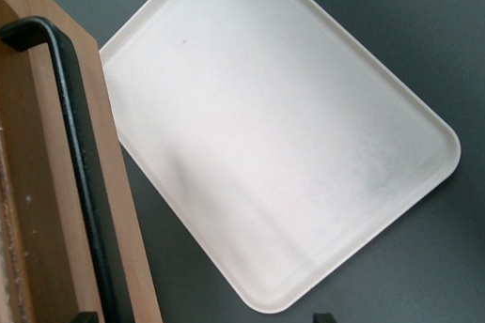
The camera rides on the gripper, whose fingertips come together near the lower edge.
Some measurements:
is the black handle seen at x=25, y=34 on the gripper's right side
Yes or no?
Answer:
no
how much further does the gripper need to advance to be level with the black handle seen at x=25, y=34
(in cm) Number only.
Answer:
4.7
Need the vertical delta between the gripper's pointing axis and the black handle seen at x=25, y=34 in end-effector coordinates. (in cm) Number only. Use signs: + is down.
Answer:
-13.2
